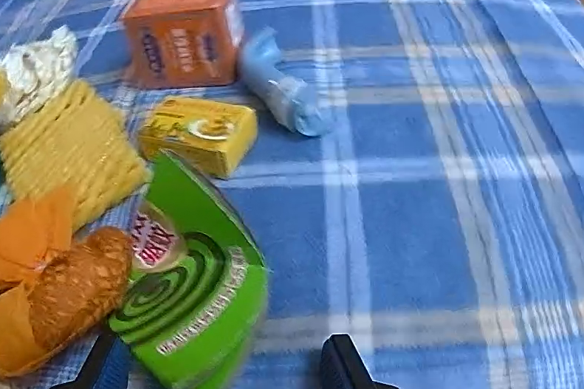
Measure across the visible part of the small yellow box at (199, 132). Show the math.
True span: about 4.4 cm
Edges: (146, 118), (249, 146)
Span in the image = sqrt((249 - 146)^2 + (146 - 118)^2) = 107 px
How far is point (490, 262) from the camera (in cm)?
13.2
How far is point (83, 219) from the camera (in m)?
0.171
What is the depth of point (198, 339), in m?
0.127
